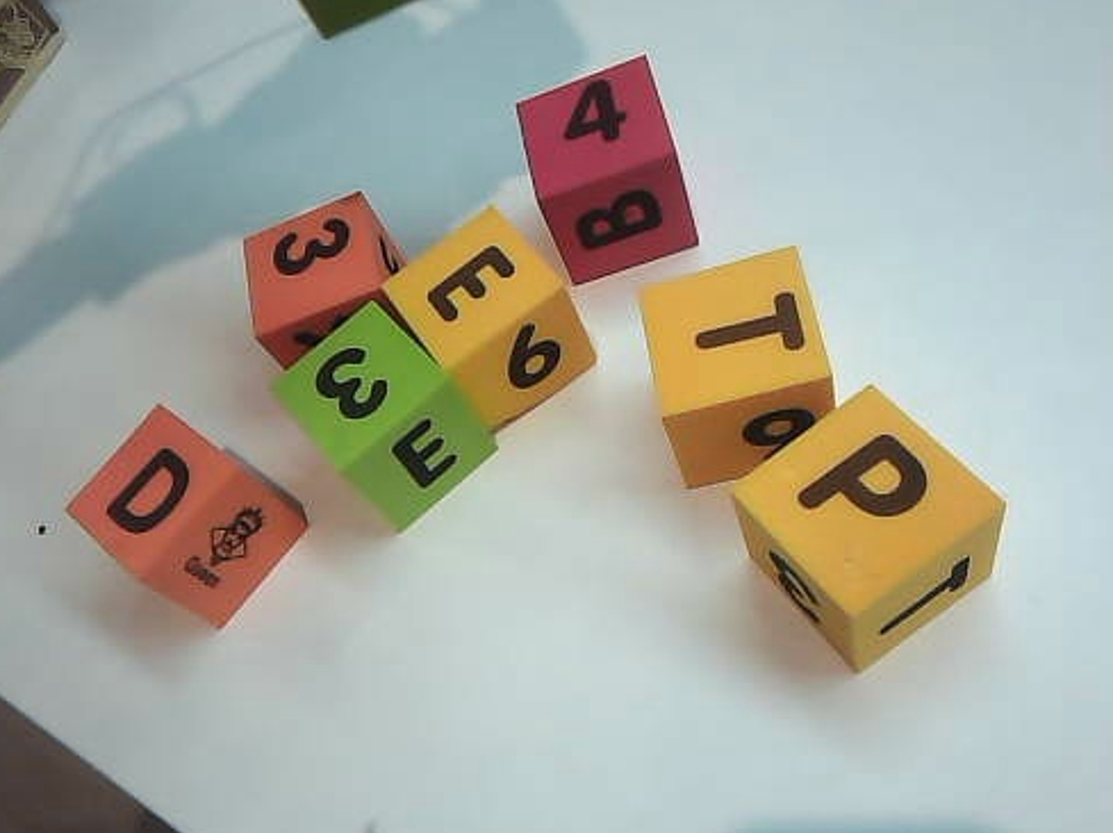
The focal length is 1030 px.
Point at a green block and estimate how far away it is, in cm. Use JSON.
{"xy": [376, 403], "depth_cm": 35.0}
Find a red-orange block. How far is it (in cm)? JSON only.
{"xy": [174, 506], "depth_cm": 35.8}
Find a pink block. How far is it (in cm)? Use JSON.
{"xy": [599, 142], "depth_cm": 36.7}
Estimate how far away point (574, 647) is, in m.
0.341
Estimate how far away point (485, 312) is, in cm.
35.1
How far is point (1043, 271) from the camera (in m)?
0.345
